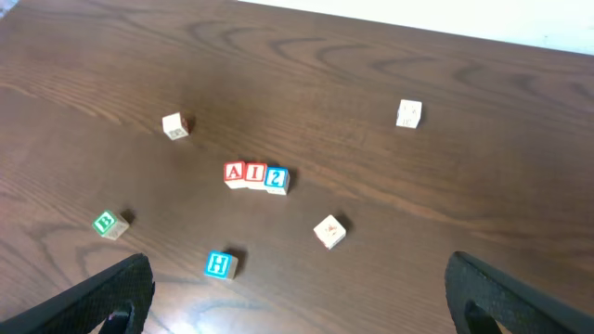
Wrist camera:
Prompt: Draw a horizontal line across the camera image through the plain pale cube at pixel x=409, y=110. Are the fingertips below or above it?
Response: The fingertips appear below the plain pale cube at pixel x=409, y=110 in the camera image.

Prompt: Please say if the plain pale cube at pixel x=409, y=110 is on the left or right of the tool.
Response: I'd say right.

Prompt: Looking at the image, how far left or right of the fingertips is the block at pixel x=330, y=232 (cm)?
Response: Maybe 4.6 cm to the right.

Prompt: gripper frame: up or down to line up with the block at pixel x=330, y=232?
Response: To aim directly at the block at pixel x=330, y=232, the end effector must shift, in its own frame, down.

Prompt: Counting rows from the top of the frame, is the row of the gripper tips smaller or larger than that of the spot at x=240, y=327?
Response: The row number is smaller for the gripper tips.

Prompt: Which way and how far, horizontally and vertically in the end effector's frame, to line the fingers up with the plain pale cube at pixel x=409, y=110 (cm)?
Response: Move the gripper 16.9 cm to the right and 4.0 cm down.

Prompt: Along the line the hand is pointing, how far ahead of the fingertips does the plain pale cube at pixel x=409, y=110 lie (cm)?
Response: 37.0 cm ahead.

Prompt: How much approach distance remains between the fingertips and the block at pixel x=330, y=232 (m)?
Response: The block at pixel x=330, y=232: 0.246 m.

